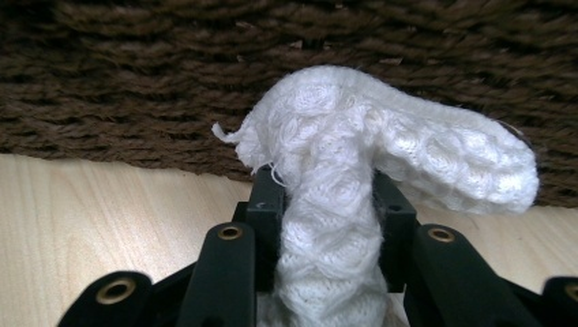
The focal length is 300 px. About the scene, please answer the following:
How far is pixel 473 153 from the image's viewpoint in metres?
0.083

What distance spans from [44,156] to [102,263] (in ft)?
0.207

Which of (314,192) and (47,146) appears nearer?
(314,192)

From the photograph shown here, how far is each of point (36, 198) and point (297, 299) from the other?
0.512 feet

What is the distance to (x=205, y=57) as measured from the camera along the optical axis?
8.1cm

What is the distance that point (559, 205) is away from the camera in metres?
0.153

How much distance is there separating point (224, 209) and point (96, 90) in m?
0.078

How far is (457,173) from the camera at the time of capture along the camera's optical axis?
0.266ft

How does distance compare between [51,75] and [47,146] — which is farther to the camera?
[47,146]

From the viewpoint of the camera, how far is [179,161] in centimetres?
13.8

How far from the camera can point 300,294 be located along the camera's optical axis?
2.52 inches

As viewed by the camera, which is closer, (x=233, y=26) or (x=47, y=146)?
(x=233, y=26)

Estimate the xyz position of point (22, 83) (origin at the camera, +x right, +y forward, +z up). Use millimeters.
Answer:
(-86, 96, 26)

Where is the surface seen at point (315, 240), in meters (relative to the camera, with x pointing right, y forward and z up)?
(0.006, 0.065, -0.017)

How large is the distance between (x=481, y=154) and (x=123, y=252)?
0.151m

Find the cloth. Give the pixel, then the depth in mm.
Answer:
(409, 149), 80 mm

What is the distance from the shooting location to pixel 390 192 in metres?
0.079

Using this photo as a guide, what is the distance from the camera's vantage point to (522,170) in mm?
82
